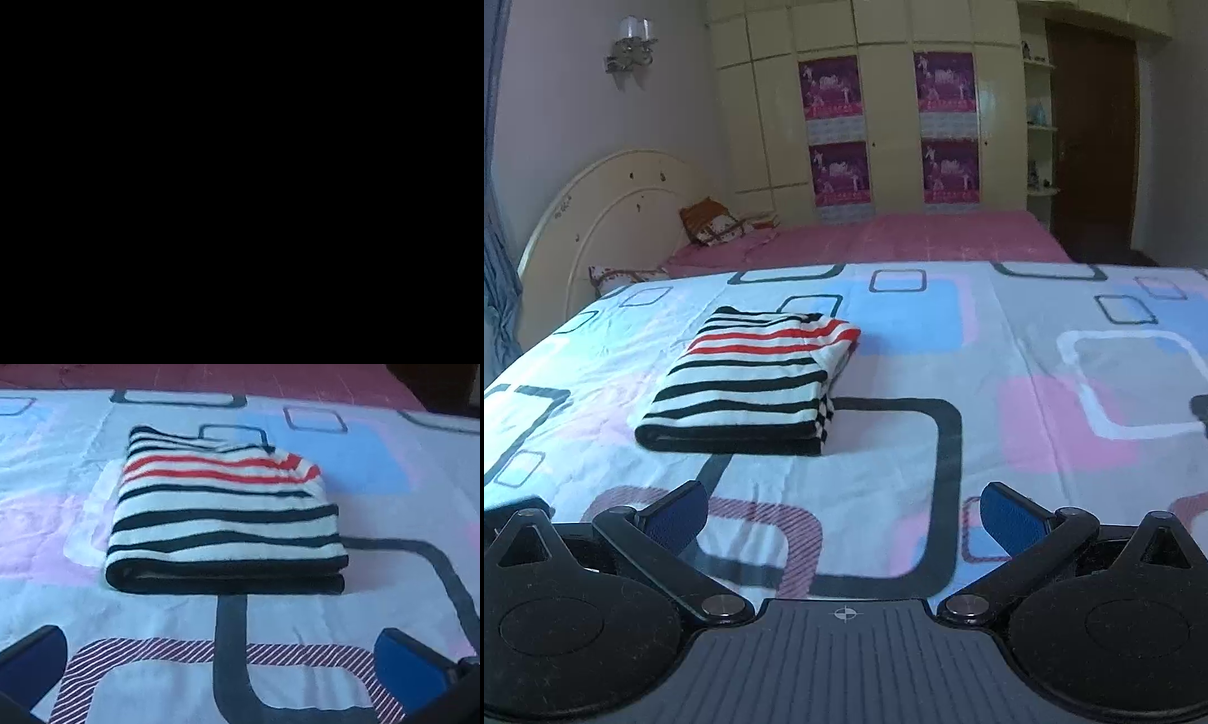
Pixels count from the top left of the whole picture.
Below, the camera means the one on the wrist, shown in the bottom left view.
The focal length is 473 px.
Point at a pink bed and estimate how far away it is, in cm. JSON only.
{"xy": [235, 373], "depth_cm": 186.7}
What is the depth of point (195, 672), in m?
0.334
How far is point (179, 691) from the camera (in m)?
0.317
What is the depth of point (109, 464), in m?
0.600
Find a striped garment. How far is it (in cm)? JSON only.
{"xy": [225, 520], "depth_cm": 43.7}
